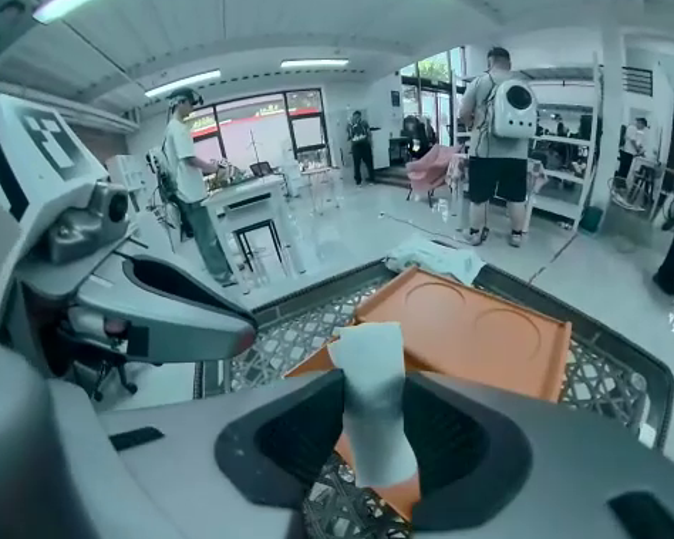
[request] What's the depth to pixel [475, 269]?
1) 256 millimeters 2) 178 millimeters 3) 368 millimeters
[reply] 3)
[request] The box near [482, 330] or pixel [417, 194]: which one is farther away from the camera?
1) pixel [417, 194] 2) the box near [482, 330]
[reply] 1)
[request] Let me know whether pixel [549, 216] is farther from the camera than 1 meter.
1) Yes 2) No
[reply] 1)
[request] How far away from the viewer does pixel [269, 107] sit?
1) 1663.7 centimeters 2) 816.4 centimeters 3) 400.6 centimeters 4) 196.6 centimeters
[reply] 3)
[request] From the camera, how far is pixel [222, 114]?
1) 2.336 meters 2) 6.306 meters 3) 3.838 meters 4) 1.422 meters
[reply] 3)
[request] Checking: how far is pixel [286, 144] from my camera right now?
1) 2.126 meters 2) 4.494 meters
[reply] 2)
